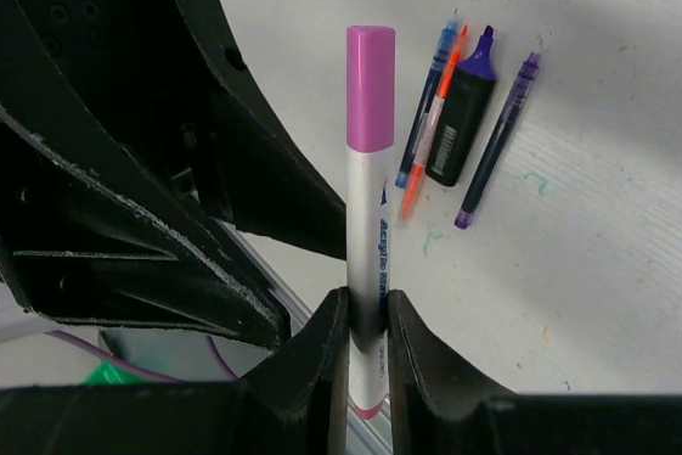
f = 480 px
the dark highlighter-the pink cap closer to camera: The pink cap.
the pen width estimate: 1.1 cm.
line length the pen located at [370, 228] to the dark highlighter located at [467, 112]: 17.2 cm.
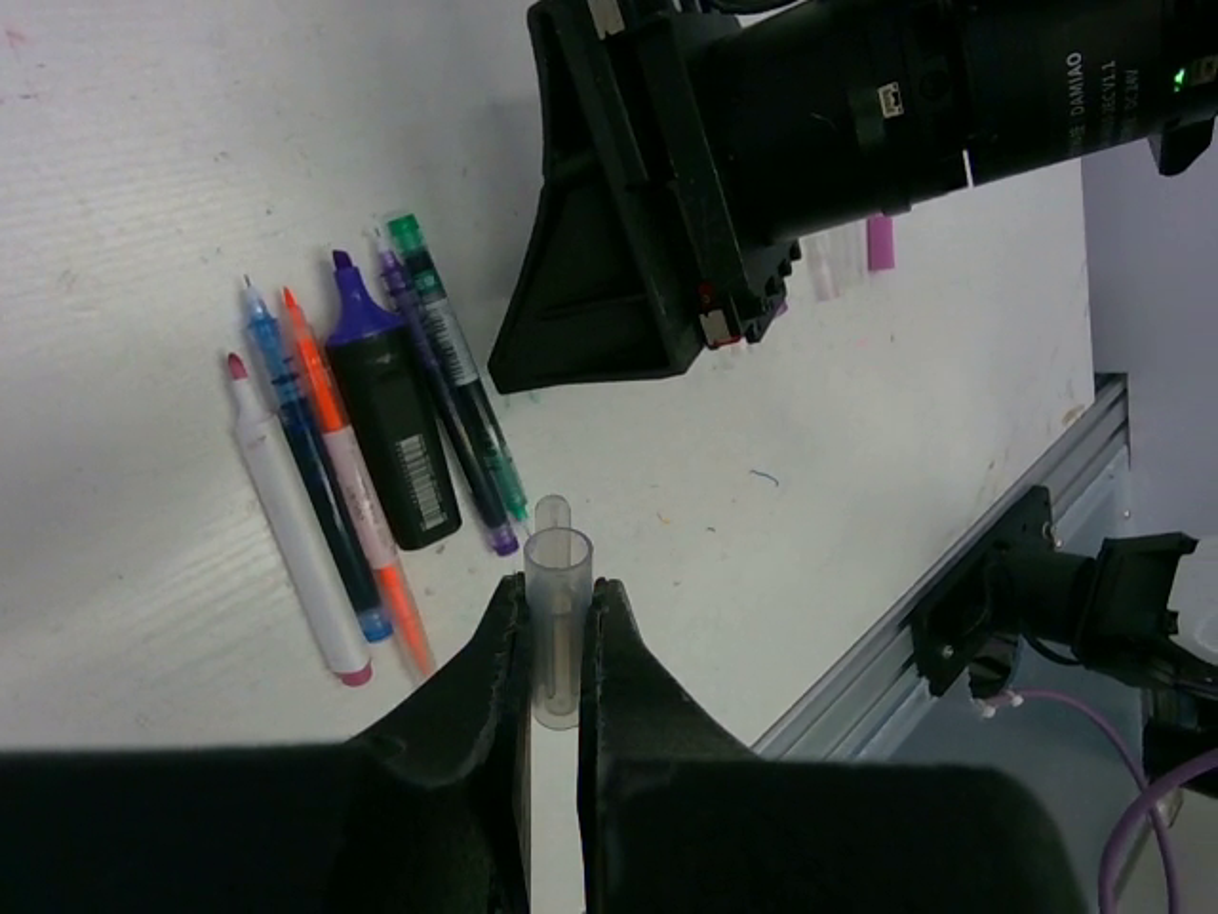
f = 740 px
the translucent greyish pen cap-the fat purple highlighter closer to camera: The translucent greyish pen cap.
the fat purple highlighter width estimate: 2.4 cm.
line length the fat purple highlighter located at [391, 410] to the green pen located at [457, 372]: 3.0 cm.
